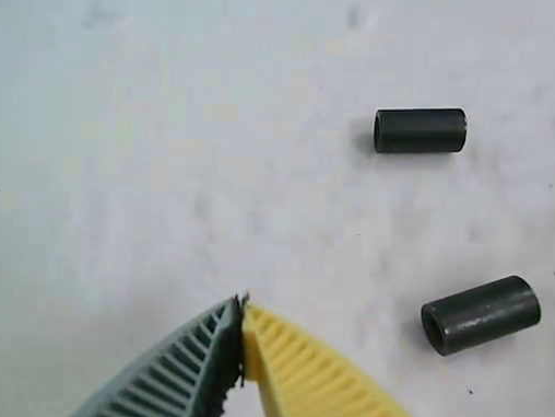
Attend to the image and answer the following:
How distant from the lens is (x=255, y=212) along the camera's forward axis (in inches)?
8.54

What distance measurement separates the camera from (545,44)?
24.4 centimetres

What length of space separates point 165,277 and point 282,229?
5.3 centimetres

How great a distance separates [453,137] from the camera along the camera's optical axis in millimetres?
212

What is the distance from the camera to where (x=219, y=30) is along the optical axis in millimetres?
272

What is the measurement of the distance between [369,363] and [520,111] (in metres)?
0.14

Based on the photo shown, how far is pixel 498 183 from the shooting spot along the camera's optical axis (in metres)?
0.21

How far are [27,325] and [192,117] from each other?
0.392 feet

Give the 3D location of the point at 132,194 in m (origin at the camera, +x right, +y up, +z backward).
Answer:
(-0.068, 0.007, -0.230)

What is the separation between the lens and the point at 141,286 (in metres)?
0.21

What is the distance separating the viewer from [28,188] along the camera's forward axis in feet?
0.78

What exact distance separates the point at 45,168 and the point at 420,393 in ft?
0.65

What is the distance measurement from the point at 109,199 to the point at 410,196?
13.6 cm

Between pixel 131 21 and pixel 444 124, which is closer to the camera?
pixel 444 124

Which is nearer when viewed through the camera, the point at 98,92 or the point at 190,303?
the point at 190,303

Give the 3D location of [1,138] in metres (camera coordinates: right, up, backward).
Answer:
(-0.143, 0.036, -0.256)

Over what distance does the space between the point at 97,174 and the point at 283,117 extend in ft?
0.31

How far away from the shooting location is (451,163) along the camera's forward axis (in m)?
0.22

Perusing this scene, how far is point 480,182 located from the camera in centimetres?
21.2

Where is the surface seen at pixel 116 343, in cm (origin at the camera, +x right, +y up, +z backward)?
(-6.4, -5.3, -19.6)
